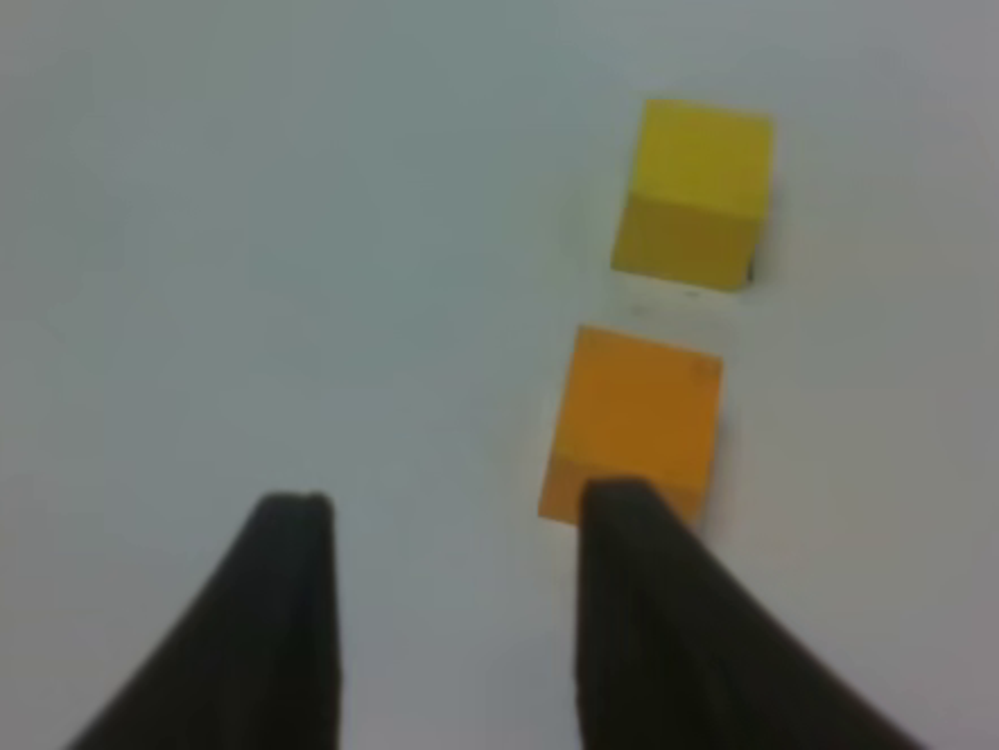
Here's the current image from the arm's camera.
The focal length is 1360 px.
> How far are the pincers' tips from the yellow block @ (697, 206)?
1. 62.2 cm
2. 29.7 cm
2. 29.7 cm
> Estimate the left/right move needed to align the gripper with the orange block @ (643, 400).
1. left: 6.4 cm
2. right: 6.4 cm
2. right: 6.4 cm
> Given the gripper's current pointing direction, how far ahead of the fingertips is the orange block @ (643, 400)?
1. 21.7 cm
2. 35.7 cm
1. 21.7 cm
